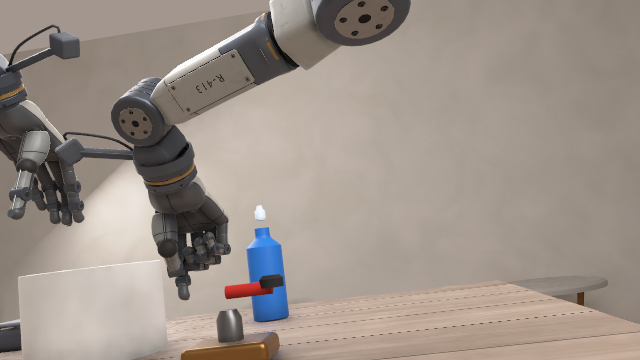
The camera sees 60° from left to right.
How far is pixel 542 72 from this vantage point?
339.2 centimetres

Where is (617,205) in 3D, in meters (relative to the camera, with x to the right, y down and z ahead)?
(1.763, 0.151, 3.257)

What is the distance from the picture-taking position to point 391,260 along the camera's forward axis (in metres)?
3.36

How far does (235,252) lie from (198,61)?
3034 millimetres

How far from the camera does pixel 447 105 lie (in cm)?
343.3

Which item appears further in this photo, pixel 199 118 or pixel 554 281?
pixel 199 118

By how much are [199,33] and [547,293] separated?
2.64 m

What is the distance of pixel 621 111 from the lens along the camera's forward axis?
10.877 feet

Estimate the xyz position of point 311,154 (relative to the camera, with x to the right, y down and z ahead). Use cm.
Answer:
(-5.4, -16.2, 349.1)

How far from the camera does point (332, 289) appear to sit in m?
3.38

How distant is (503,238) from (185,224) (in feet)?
9.63

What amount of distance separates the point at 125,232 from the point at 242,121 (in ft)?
3.43

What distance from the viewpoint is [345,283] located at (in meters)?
3.38

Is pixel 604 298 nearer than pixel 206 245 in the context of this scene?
No

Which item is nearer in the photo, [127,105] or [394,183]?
[127,105]

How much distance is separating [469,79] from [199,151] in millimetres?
1779

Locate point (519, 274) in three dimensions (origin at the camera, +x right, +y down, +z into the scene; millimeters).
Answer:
(1188, 563, 3273)

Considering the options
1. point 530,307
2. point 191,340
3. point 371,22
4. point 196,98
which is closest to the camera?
point 371,22

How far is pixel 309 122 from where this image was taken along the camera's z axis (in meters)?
3.52

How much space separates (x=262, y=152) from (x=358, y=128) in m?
0.63

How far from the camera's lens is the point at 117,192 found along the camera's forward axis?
3.60 meters

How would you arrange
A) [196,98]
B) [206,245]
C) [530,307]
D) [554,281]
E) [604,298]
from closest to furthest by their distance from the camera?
[196,98] → [206,245] → [530,307] → [554,281] → [604,298]

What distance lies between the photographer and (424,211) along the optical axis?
337.5 centimetres
